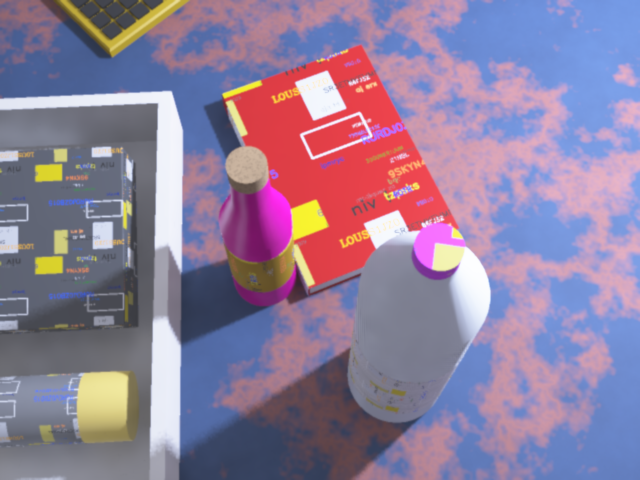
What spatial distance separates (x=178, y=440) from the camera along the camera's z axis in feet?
2.480

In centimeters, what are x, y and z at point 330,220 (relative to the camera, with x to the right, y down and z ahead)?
(1.0, -1.9, 82.2)

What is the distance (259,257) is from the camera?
27.36 inches

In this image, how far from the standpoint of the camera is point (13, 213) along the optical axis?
752mm

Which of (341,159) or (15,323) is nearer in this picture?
(15,323)

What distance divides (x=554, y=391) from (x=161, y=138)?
1.418 feet

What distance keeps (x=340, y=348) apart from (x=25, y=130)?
1.243ft

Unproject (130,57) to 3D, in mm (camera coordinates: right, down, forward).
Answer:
(-205, -197, 920)

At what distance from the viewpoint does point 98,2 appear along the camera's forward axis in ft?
3.041

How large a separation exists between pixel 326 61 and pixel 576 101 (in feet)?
0.878

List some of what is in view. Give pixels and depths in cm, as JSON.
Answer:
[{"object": "bottle", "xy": [257, 231], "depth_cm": 66.6}]

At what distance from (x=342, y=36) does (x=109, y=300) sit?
394mm

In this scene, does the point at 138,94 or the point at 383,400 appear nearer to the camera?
the point at 383,400

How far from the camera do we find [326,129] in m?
0.861

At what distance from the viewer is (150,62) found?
3.009 ft

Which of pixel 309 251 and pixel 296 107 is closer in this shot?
pixel 309 251

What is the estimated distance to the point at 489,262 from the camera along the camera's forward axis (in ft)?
2.718

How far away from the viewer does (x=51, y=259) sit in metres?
0.746
